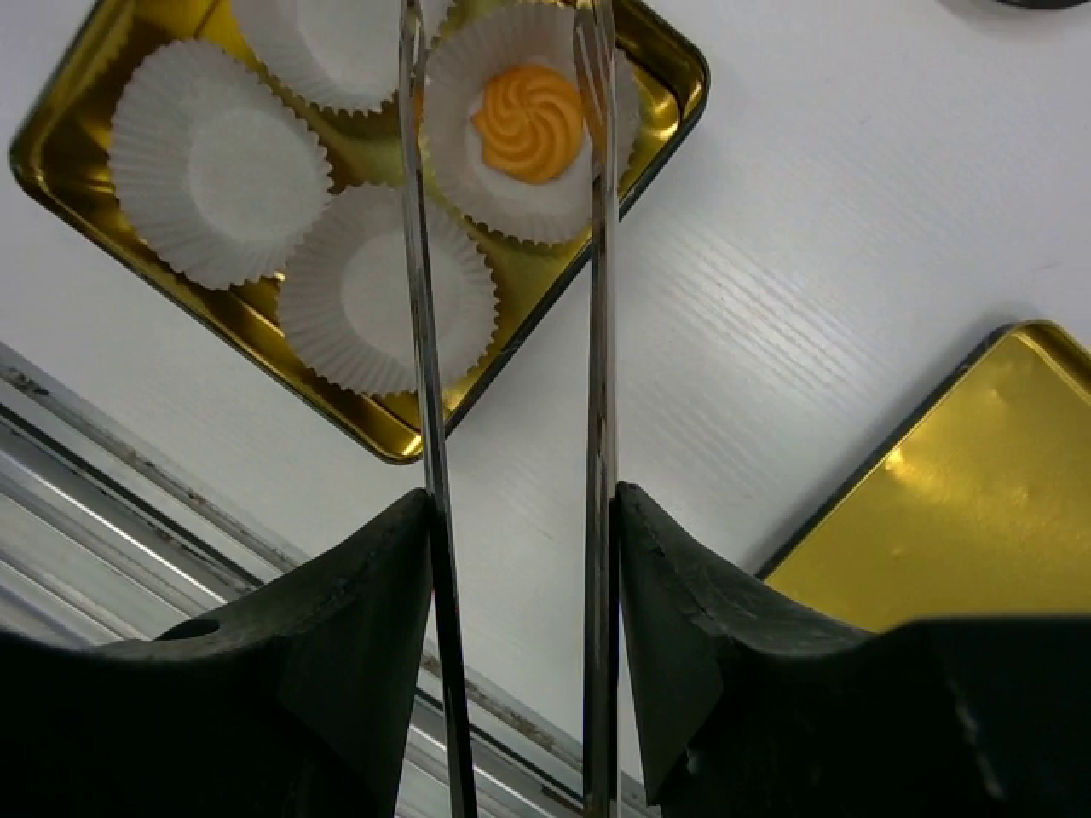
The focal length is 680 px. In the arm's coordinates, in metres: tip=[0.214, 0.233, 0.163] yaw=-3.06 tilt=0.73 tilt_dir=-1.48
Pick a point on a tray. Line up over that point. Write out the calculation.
Tray: at (58, 152)
Spot straight below the gripper: (542, 412)
Error right in the image ≈ -0.164 m
Error up in the image ≈ 0.099 m
Image right, in the arm's axes = (cos(yaw), sin(yaw)) = (cos(-3.06), sin(-3.06)) = (-0.997, -0.082)
Image up, in the arm's axes = (-sin(yaw), cos(yaw)) = (0.082, -0.997)
Move = error right * image right + error up * image up = -0.164 * (-0.997, -0.082) + 0.099 * (0.082, -0.997) = (0.172, -0.085) m
Goal = tip + move = (0.214, 0.233) + (0.172, -0.085) = (0.386, 0.148) m
Length of the move = sqrt(0.172^2 + (-0.085)^2) = 0.192 m
Already lined up (within 0.02 m)? 0.192 >= 0.02, so no
